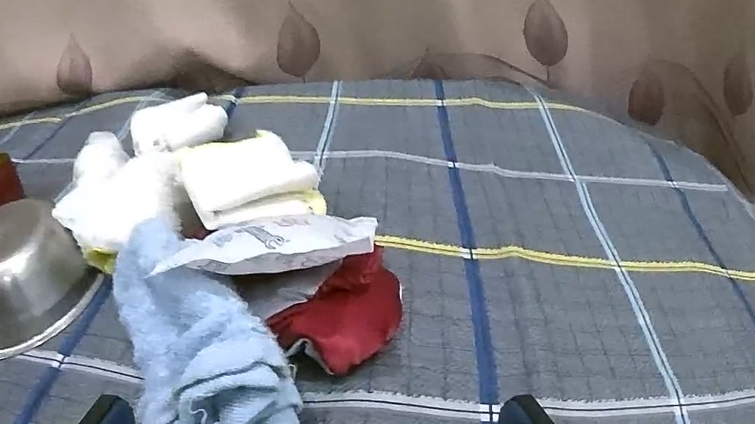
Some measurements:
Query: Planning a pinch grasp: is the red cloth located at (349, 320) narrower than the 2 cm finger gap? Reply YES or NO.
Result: NO
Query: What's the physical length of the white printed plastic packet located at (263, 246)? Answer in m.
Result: 0.081 m
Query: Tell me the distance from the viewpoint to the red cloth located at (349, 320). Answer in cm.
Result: 19.1 cm
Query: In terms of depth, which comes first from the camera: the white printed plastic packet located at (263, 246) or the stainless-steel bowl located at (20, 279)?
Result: The white printed plastic packet
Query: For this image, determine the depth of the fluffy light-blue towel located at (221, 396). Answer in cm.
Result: 15.0 cm
